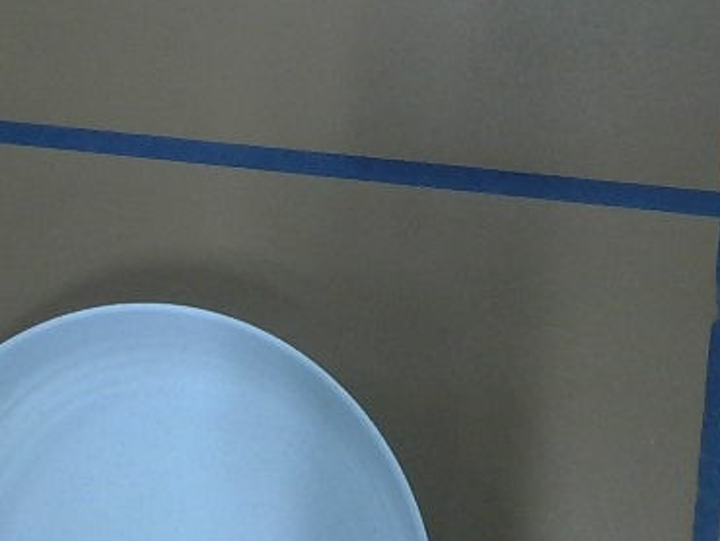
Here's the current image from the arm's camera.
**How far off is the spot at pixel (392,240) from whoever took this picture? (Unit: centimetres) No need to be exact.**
37

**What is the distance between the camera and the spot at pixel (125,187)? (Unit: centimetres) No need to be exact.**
39

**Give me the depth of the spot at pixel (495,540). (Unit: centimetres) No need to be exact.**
36

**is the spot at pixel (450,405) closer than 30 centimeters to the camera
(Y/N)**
N.

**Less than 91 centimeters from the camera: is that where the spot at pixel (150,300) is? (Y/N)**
Y.

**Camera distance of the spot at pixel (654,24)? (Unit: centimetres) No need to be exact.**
35

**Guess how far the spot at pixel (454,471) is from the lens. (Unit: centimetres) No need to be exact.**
37

